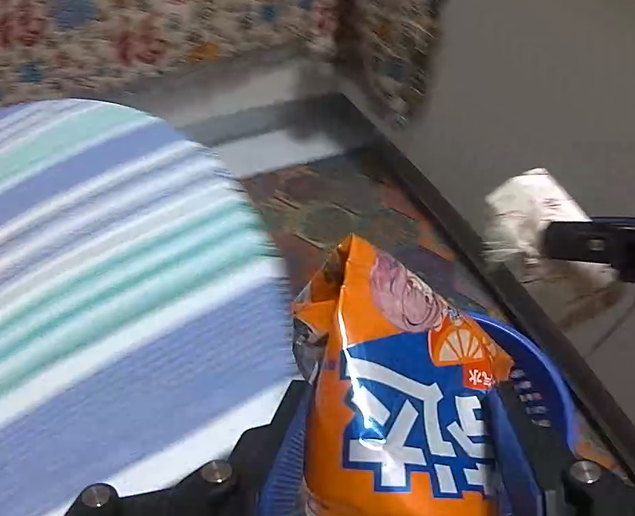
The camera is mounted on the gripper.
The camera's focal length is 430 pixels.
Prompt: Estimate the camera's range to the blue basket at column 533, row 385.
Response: The depth is 16.5 in.

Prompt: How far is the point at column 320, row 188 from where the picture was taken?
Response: I'd estimate 38.9 in.

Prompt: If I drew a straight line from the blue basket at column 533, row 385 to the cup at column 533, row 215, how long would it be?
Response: My estimate is 12.8 in.

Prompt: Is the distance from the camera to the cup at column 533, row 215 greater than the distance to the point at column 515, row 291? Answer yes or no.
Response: No

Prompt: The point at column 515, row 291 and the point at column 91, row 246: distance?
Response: 26.9 in or so.

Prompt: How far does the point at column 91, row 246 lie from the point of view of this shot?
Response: Somewhere near 10.0 in.

